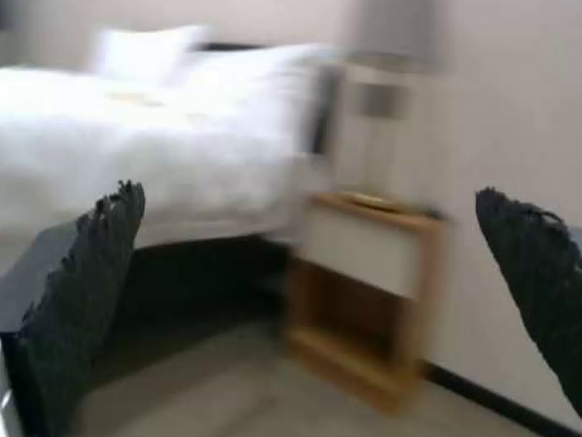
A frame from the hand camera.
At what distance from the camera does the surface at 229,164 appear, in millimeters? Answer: 1127 mm.
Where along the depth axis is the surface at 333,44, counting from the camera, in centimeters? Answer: 160.9 cm.
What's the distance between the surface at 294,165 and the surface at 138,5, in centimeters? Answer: 132.6 cm.
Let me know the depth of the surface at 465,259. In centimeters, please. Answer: 140.1 cm.
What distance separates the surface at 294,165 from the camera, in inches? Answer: 57.3 in.
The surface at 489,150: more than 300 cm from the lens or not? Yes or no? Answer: No.
